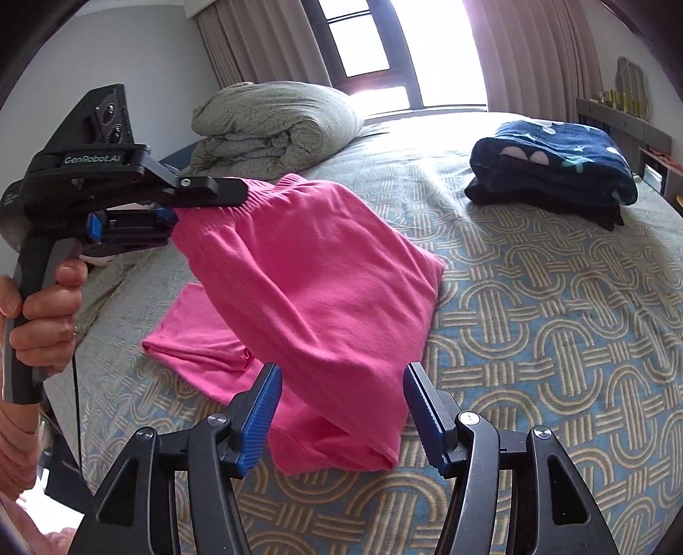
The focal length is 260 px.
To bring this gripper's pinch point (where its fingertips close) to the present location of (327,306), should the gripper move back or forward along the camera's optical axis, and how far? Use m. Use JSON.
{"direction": "forward", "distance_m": 0.031}

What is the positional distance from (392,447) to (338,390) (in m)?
0.051

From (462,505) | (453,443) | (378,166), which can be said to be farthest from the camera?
(378,166)

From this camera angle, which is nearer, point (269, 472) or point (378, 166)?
point (269, 472)

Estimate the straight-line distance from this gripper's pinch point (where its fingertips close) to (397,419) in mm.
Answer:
50

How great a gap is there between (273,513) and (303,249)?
0.194 meters

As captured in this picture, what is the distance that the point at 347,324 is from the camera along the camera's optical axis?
0.513 feet

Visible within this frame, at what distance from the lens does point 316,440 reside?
15.3 cm

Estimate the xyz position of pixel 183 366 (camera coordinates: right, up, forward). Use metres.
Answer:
(-0.191, -0.080, 0.268)

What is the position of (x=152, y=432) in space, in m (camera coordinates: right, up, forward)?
(-0.062, -0.044, 0.061)

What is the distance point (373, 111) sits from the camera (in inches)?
77.23

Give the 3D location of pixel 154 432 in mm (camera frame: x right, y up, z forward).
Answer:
(-62, -44, 62)

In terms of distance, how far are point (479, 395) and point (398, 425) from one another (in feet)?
0.221

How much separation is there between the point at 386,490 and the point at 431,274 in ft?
0.587

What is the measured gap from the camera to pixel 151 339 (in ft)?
1.043

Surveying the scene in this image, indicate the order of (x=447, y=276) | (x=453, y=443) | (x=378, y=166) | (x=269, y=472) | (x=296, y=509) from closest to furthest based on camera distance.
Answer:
(x=453, y=443), (x=296, y=509), (x=269, y=472), (x=447, y=276), (x=378, y=166)

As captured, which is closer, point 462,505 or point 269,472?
point 462,505

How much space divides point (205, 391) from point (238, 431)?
0.198m

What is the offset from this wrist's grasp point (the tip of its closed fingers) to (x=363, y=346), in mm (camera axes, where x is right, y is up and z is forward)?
(11, 9, 23)

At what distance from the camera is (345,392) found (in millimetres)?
134

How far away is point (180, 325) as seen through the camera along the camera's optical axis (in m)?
0.336

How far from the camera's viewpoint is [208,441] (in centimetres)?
6.4

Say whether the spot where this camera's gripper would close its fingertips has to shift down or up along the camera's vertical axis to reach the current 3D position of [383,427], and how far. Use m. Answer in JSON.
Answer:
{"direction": "down", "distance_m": 0.038}

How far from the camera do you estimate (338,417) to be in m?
0.134

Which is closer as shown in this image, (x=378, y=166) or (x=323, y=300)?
(x=323, y=300)

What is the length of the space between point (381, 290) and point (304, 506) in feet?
0.542

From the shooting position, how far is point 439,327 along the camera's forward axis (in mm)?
218
